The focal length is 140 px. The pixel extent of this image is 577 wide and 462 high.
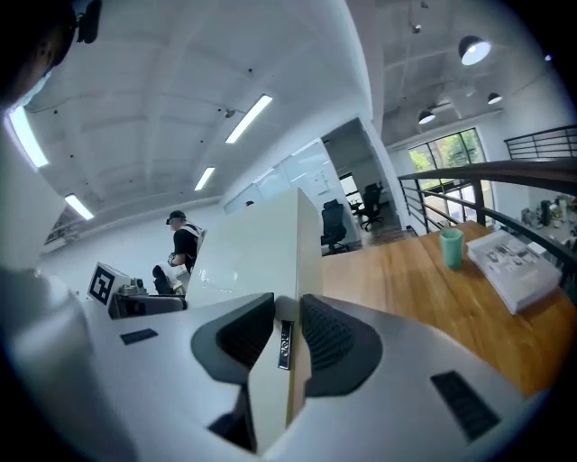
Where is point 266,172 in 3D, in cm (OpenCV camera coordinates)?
(-60.1, -145.8, 348.0)

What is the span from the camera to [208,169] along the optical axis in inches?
112.22

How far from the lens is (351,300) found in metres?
0.376

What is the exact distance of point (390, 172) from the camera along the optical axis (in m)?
2.023

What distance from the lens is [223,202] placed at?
196.31 inches

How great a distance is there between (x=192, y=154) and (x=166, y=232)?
2.432m

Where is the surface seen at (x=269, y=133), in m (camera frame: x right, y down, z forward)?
(-0.500, -2.390, 3.039)

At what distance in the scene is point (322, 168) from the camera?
270.1 cm

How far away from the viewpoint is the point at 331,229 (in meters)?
2.561

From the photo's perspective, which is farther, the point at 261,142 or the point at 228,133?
the point at 261,142

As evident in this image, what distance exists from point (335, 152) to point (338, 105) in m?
2.848

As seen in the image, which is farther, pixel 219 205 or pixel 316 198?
pixel 219 205

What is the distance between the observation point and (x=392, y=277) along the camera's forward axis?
14.71 inches

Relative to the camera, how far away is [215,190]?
4718mm

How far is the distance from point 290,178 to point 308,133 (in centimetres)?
110.0

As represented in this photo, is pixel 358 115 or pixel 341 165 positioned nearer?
pixel 358 115

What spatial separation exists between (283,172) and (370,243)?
8.286 ft

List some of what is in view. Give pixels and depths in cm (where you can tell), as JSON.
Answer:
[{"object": "table", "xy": [405, 290], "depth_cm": 29.8}, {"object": "single cup", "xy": [451, 248]}]
